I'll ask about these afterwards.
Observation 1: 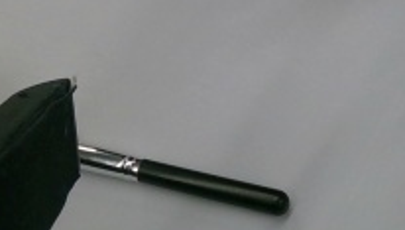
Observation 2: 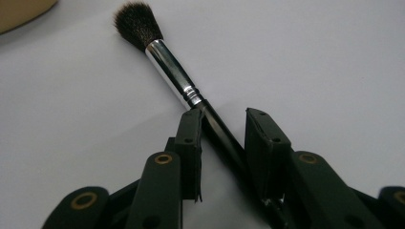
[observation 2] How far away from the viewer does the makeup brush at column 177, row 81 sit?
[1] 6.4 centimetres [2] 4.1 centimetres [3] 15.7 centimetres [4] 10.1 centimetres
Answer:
[4]
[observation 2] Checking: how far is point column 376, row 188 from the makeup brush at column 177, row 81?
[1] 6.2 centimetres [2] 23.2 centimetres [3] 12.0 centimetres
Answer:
[3]
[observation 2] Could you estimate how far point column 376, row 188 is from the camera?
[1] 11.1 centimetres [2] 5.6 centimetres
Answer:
[1]
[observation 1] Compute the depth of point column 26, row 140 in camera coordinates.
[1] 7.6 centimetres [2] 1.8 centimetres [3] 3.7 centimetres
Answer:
[1]
